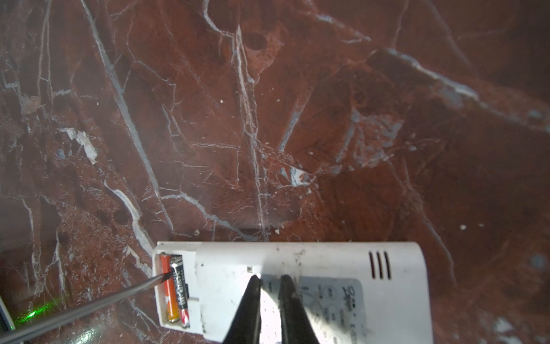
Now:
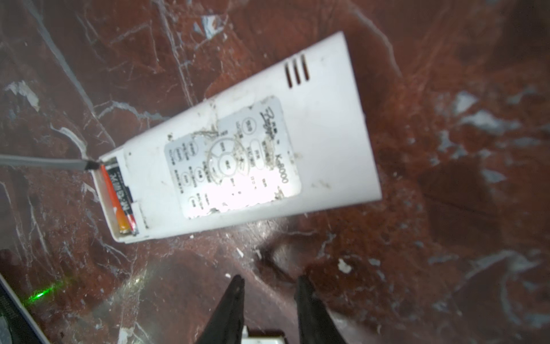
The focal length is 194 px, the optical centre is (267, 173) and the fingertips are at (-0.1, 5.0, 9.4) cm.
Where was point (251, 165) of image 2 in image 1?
[326, 323]
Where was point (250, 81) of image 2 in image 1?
[335, 252]
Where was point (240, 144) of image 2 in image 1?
[319, 303]
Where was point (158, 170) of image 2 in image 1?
[230, 291]
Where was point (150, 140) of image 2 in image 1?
[227, 262]
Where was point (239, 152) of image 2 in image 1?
[316, 308]
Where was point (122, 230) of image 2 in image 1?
[171, 318]
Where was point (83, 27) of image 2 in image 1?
[167, 119]
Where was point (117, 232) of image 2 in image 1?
[165, 318]
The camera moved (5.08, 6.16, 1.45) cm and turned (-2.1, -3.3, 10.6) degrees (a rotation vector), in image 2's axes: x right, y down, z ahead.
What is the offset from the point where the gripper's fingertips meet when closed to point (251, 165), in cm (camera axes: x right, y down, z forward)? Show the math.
Match in image 1: (326, 323)
Lens distortion: small
Without the rotation = (326, 323) rotated by (2.1, 3.3, -10.6) degrees = (363, 301)
Disparity in y = 301 - 165 = 136 px
Pixels from centre = 301 - 173 = 128 px
Depth = (focal length * move down - pixels from centre * move ahead) / disparity = (194 * 6.16 - 128 * 1.45) / 136 = (1195.04 - 185.6) / 136 = 1009.44 / 136 = 7.4 cm
Right of the camera = (x - centre x) * depth / focal length = (251 - 267) * 7.4 / 194 = -0.6 cm
Down from the camera = (y - centre y) * depth / focal length = (165 - 173) * 7.4 / 194 = -0.3 cm
Offset = (right, down, depth) - fingertips = (-0.6, -0.3, 7.4) - (-0.1, 5.0, 9.4) = (-0.5, -5.3, -2.0) cm
Between the fingers? no
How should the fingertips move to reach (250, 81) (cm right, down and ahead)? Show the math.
Match in image 1: (335, 252)
Lens distortion: small
Without the rotation = (335, 252) rotated by (2.1, 3.3, -10.6) degrees = (360, 231)
Disparity in y = 231 - 81 = 150 px
Pixels from centre = 231 - 173 = 58 px
Depth = (focal length * move down - pixels from centre * move ahead) / disparity = (194 * 6.16 - 58 * 1.45) / 150 = (1195.04 - 84.1) / 150 = 1110.94 / 150 = 7.4 cm
Right of the camera ~ -0.7 cm
Down from the camera ~ -3.3 cm
Offset = (right, down, depth) - fingertips = (-0.7, -3.3, 7.4) - (-0.1, 5.0, 9.4) = (-0.6, -8.3, -2.0) cm
Between the fingers? no
